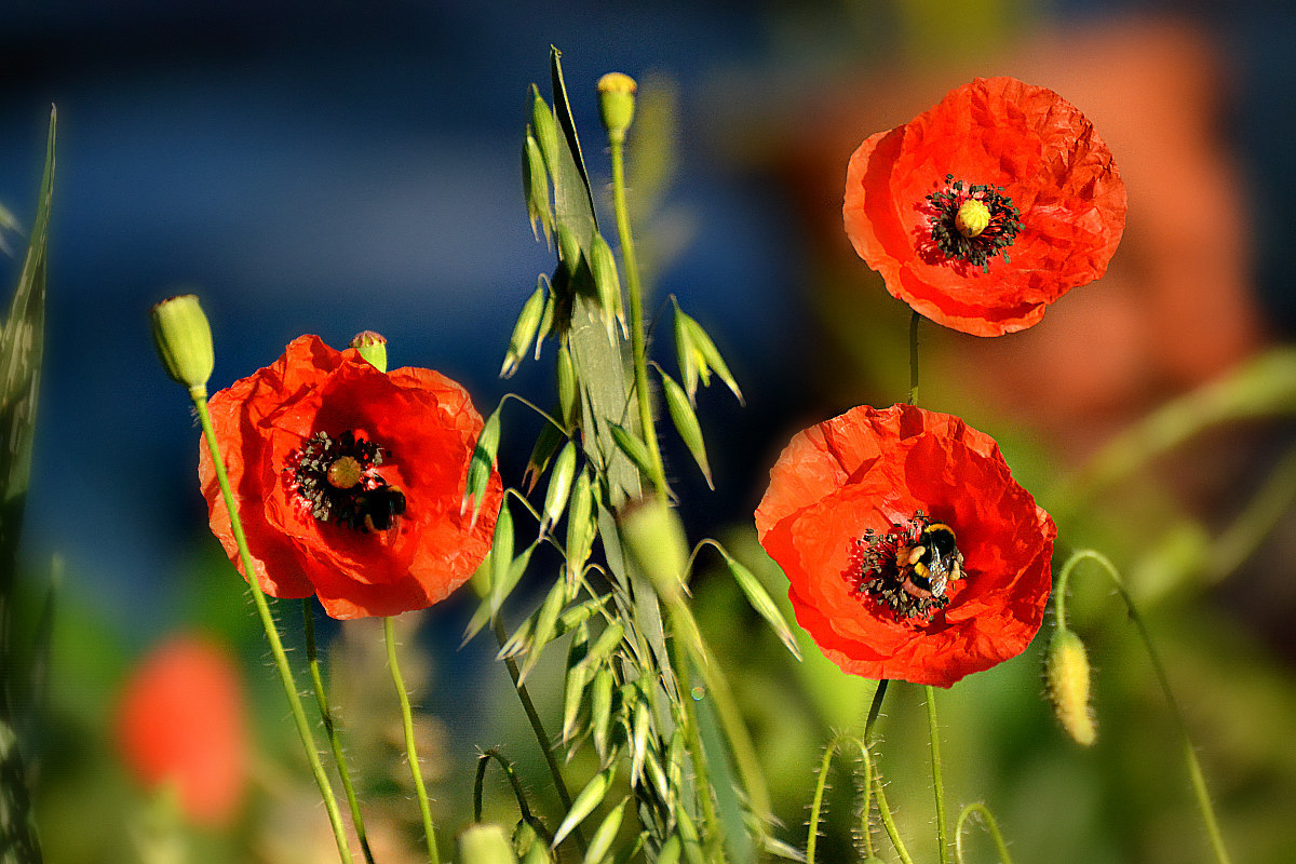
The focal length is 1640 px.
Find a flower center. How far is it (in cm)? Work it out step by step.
Location: (343, 482)
Opposite edges: (294, 449), (397, 518)
Apparent size = sqrt((397 - 294)^2 + (518 - 449)^2) = 124 px
True size: about 2.4 cm
Depth = focal length * true size / apparent size = 1640 * 2.4 / 124 = 31.7 cm
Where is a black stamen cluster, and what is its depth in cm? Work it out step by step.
Location: (893, 570)
Opposite edges: (871, 528), (912, 617)
Apparent size = sqrt((912 - 871)^2 + (617 - 528)^2) = 98 px
True size: about 1.9 cm
Depth = focal length * true size / apparent size = 1640 * 1.9 / 98 = 31.8 cm
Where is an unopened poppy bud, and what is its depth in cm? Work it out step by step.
Location: (1069, 686)
Opposite edges: (1058, 628), (1082, 744)
Apparent size = sqrt((1082 - 1058)^2 + (744 - 628)^2) = 118 px
True size: about 2.1 cm
Depth = focal length * true size / apparent size = 1640 * 2.1 / 118 = 29.2 cm
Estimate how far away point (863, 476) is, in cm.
31.1
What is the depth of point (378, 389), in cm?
30.7
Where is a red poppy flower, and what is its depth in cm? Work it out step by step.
Location: (349, 481)
Opposite edges: (221, 390), (473, 569)
Apparent size = sqrt((473 - 221)^2 + (569 - 390)^2) = 309 px
True size: about 5.8 cm
Depth = focal length * true size / apparent size = 1640 * 5.8 / 309 = 30.8 cm
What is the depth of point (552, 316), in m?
0.286
